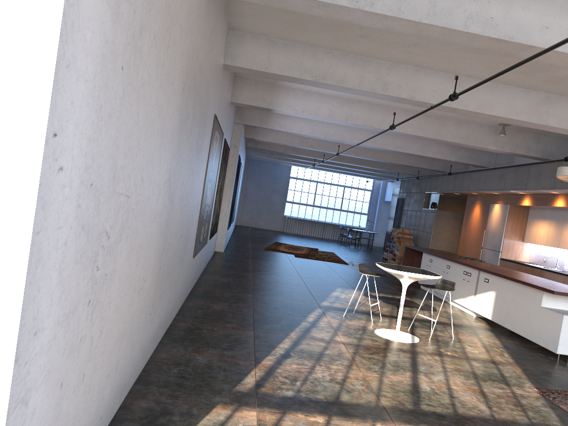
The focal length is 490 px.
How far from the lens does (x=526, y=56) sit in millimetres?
5048

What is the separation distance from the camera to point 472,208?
14727 mm

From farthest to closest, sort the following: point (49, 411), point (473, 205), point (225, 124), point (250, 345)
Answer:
1. point (473, 205)
2. point (225, 124)
3. point (250, 345)
4. point (49, 411)

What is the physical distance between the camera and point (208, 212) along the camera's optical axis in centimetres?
879

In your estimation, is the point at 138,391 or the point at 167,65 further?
the point at 138,391

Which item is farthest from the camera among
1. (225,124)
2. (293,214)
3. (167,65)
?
(293,214)

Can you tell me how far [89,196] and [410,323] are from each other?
654 centimetres

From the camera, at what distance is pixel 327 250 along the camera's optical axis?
19093mm

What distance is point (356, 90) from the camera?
7570 mm

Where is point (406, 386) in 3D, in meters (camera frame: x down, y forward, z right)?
(1.60, 4.81, 0.99)

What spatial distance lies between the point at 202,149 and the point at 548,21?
4.07 m

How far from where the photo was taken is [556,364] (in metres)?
6.69

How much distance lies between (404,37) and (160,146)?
4.20m

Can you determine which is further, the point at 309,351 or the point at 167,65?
the point at 309,351

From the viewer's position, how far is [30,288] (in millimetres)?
1630

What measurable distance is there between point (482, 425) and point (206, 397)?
2326 millimetres

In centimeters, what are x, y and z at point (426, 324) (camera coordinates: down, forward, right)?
(163, 795, 197)

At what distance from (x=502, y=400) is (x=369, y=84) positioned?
4.78 meters

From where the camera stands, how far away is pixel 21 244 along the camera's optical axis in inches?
62.0

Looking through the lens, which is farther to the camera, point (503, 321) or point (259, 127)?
point (259, 127)

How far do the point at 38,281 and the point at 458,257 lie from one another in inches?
423

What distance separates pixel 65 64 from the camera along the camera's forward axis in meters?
1.63

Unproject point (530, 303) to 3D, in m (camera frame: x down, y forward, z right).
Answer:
(1.23, 7.62, 3.50)
